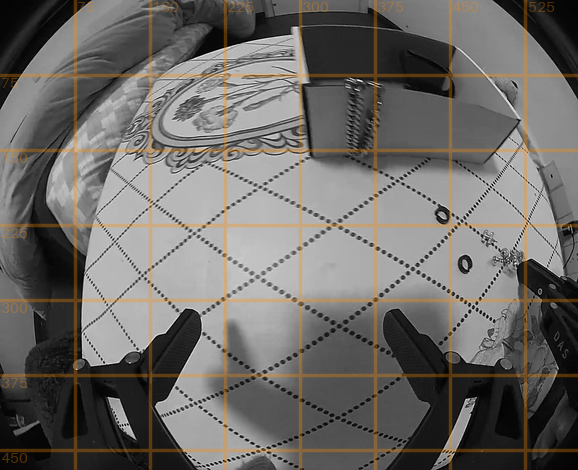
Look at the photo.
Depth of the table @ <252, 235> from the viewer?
15.6 cm
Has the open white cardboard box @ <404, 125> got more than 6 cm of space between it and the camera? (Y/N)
Y
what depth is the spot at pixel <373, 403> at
11.5 cm
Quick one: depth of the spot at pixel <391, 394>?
11.5 cm
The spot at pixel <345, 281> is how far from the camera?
14.0 cm
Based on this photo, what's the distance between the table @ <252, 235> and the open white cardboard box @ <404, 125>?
13.4 cm
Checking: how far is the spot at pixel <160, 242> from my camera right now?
16.6 cm
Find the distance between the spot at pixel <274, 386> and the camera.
12.7 cm
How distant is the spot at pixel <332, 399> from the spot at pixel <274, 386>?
4.0 cm
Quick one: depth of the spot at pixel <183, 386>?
13.2 cm
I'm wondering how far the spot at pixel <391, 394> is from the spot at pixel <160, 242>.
21.4 cm
